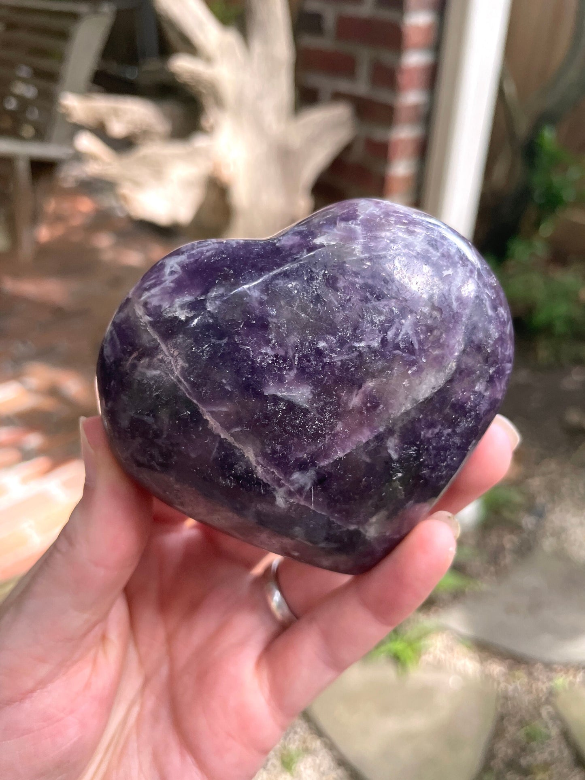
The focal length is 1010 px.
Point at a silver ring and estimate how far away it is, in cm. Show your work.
Position in the image: (277, 596)
Edge pixels: (269, 566), (286, 626)
Size in the image = sqrt((286 - 269)^2 + (626 - 566)^2) = 62 px
Physical size ≈ 1.6 cm
Depth = focal length * physical size / size in the image = 1010 * 1.6 / 62 = 26.1 cm
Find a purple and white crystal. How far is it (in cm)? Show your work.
Position in the image: (309, 377)
Edge pixels: (110, 434), (509, 321)
Size in the image = sqrt((509 - 110)^2 + (434 - 321)^2) = 415 px
Physical size ≈ 8.4 cm
Depth = focal length * physical size / size in the image = 1010 * 8.4 / 415 = 20.4 cm
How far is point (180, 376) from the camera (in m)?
0.198
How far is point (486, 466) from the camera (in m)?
0.237
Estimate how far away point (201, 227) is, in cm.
35.2
